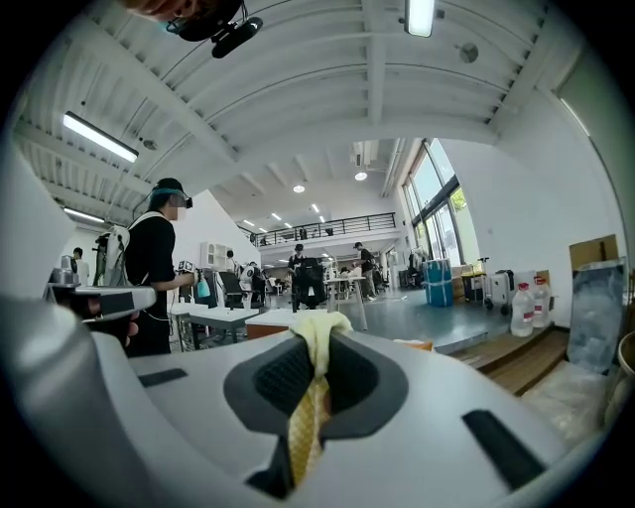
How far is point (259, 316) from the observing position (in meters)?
1.297

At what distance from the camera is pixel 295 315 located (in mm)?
1289

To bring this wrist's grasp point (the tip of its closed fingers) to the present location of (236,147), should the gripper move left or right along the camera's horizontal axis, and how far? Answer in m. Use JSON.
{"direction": "left", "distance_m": 1.177}

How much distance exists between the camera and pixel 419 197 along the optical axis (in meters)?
4.877

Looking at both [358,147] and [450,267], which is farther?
[358,147]

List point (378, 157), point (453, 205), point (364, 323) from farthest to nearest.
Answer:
point (378, 157), point (453, 205), point (364, 323)

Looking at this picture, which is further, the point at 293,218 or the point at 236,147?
the point at 293,218

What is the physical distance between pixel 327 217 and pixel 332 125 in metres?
5.646

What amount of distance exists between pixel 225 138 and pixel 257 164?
57.2 centimetres

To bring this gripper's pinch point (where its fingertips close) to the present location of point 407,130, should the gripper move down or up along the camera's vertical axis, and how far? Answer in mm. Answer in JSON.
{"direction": "up", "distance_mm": 1553}

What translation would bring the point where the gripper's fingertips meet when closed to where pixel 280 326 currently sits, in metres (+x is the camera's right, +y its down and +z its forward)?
(-0.292, 0.498, 0.932)

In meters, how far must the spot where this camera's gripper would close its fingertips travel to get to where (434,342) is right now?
1.870

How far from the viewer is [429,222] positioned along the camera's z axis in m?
4.569

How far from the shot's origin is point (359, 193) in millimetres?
6878

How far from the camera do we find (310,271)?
103.11 inches

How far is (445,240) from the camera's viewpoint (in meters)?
3.712

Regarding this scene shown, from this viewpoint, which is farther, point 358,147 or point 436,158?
point 358,147

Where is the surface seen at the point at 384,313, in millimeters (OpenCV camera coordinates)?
(1297, 1206, 2783)

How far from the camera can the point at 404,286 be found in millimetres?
6136

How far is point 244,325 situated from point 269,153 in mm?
2044

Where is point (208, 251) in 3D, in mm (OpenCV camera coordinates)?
(-2854, -49, 3331)

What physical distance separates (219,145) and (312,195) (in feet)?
19.707

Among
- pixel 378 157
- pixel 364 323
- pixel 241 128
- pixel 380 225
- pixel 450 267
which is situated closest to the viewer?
pixel 241 128

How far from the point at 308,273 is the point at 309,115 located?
7.666ft

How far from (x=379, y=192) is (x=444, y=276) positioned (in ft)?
18.033

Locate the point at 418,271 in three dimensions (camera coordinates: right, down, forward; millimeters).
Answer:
(3660, 671, 5016)

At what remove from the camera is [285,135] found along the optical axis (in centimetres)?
164.2
